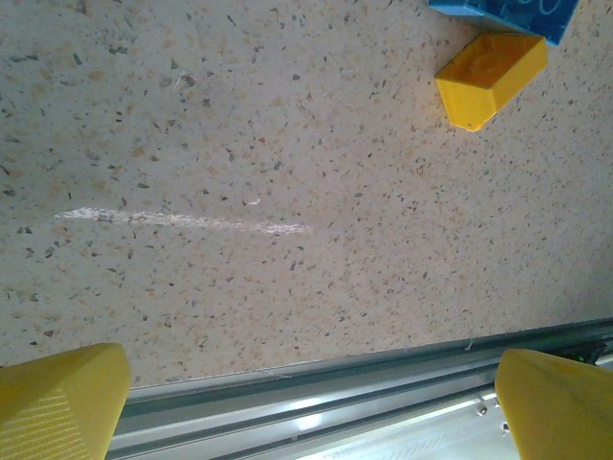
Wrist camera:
camera depth of the surface at (283,132):
149 mm
sensor-to-surface at (178,57) distance:
120 mm
measured distance the surface at (411,26) to the surface at (517,364):
133 mm
the surface at (19,215) camera depth:
120 mm
farther from camera (the surface at (364,319) vs the surface at (411,26)):
the surface at (364,319)
nearer the camera, the surface at (556,192) or the surface at (517,364):
the surface at (517,364)
point-to-point distance the surface at (556,192)–the surface at (283,132):
224 mm
